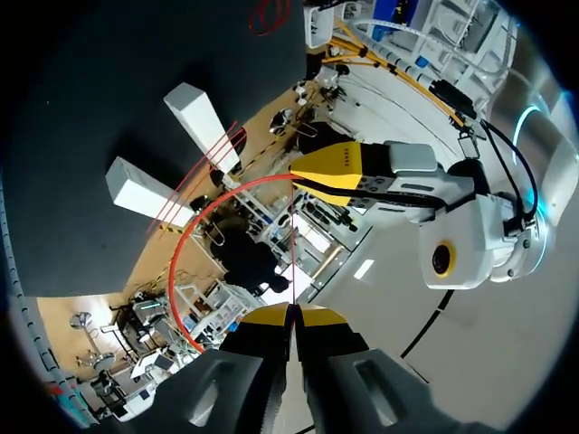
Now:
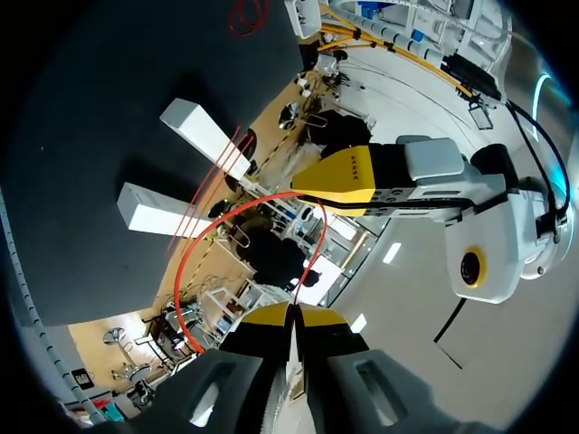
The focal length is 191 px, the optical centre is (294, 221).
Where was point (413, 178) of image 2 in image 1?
[394, 171]
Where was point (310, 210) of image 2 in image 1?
[288, 217]
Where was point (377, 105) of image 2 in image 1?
[368, 123]
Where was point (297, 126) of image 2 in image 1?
[287, 132]
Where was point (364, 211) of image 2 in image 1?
[348, 200]
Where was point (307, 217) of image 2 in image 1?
[283, 223]
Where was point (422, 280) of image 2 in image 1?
[391, 298]
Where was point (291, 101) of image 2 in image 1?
[286, 108]
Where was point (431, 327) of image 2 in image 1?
[399, 344]
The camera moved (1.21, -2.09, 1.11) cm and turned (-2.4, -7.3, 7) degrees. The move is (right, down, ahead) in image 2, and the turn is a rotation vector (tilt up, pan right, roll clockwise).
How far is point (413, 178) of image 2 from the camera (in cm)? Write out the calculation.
Same point in image 1: (394, 171)
Lens distortion: too large to triangulate
Depth ≈ 7.8 cm
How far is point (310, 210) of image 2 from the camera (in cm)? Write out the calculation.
Same point in image 1: (288, 217)
Lens distortion: small
Corrected for the turn = (288, 217) rotated by (2.4, 7.3, -7) degrees = (311, 208)
Shift in y = 208 - 210 = -2 px, too small to triangulate
Depth ≈ 200.7 cm
